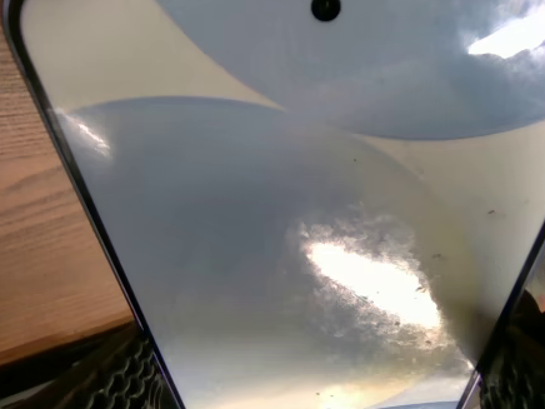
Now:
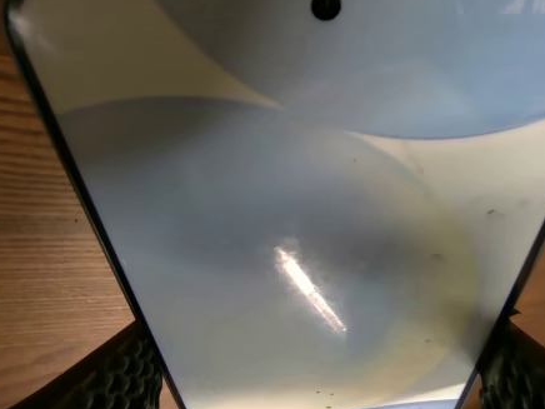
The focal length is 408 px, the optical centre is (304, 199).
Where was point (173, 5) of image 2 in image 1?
moved
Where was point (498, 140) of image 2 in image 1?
moved
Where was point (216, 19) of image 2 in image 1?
moved
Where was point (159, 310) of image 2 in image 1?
moved
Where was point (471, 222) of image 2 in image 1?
moved
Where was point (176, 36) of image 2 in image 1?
moved
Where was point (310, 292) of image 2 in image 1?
moved
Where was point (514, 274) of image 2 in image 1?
on the gripper
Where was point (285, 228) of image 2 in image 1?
moved
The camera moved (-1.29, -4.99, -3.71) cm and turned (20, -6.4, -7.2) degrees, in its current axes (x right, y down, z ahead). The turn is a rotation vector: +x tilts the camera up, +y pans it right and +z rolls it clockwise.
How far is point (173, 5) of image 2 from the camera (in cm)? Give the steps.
In image 1: it moved, so can't triangulate
Depth ≈ 5.0 cm
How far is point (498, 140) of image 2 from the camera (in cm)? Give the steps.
In image 1: it moved, so can't triangulate
Depth ≈ 6.1 cm
